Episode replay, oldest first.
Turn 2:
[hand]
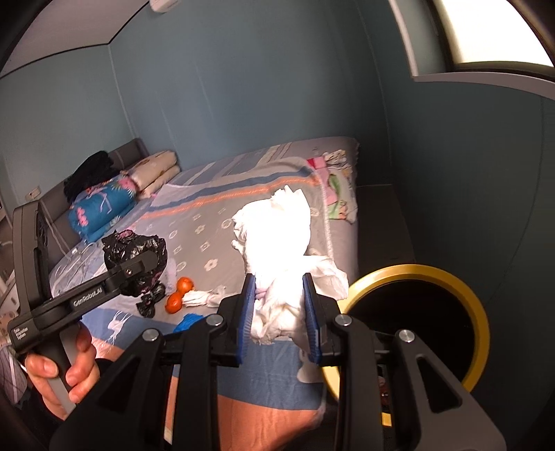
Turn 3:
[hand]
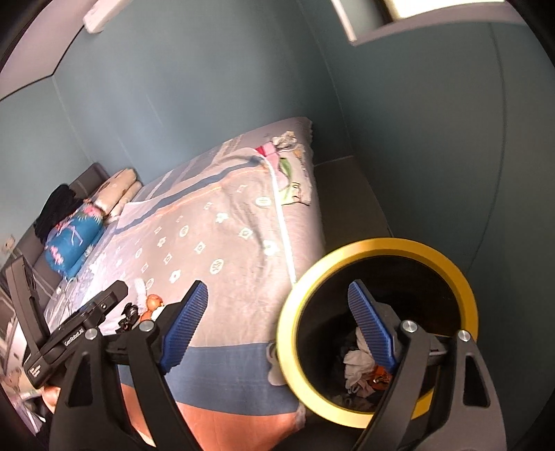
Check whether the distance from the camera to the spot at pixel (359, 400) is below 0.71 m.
yes

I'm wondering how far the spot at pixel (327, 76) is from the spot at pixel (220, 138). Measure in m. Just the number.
1.02

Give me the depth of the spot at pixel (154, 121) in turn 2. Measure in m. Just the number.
1.94

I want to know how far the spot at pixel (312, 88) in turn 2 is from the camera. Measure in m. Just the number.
1.40

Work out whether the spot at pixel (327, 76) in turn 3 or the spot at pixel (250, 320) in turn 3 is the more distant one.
spot at pixel (327, 76) in turn 3

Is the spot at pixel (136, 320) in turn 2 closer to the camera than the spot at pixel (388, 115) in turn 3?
yes

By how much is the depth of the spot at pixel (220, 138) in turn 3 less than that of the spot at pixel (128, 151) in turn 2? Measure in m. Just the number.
0.33

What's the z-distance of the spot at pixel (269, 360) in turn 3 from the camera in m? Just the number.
0.29

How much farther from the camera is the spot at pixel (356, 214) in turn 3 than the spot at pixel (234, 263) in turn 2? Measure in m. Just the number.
0.57

